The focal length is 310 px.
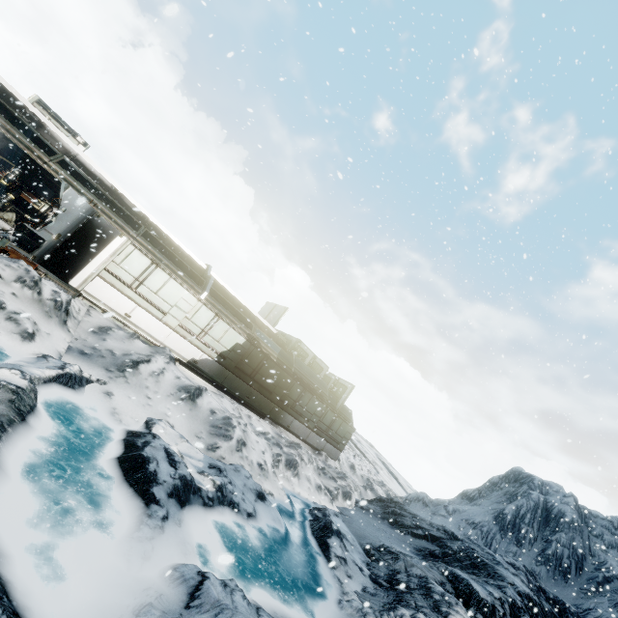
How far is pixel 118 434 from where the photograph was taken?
22.0 ft

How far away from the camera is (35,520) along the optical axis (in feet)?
12.5

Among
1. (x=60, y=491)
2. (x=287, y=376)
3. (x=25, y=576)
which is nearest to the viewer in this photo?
(x=25, y=576)

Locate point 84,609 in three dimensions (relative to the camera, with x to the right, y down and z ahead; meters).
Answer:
(-2.29, 3.07, 3.16)

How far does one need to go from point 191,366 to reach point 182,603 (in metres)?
11.5

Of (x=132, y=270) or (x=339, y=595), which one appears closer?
(x=339, y=595)

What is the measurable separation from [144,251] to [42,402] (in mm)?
8074

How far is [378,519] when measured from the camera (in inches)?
621

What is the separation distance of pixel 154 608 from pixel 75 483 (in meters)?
2.46

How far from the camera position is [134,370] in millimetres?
9320

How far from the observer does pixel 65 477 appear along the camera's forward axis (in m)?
4.86

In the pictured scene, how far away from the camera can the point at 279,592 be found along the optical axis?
5895 millimetres

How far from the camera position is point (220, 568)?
5266 millimetres

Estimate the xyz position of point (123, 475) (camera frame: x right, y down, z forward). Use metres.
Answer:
(-3.19, 2.86, 5.30)

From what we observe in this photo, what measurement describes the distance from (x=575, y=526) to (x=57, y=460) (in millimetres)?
35873

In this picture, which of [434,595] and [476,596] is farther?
[476,596]

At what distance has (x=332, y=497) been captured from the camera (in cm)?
1484

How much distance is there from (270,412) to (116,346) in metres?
9.75

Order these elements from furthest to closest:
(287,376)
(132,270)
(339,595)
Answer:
(287,376) > (132,270) > (339,595)

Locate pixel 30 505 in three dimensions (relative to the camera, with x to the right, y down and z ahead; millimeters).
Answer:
(-3555, 2508, 3943)

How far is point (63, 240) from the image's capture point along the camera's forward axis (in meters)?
11.2

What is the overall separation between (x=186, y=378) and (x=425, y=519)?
15.8 m

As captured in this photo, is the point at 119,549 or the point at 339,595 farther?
the point at 339,595
